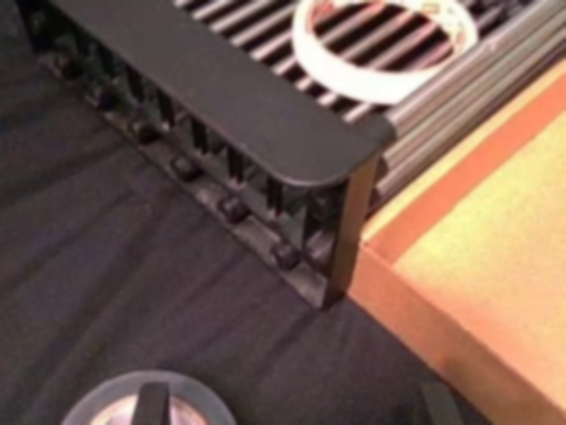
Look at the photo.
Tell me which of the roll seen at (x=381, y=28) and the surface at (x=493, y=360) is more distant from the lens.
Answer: the roll seen at (x=381, y=28)
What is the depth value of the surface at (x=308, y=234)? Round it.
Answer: about 0.23 m
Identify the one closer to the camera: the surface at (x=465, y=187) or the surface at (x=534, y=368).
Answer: the surface at (x=534, y=368)
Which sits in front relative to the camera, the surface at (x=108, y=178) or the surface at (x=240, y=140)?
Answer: the surface at (x=240, y=140)
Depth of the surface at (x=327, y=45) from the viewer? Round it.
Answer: about 0.34 m
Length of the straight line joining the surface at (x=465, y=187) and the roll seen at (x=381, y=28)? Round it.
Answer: about 0.11 m
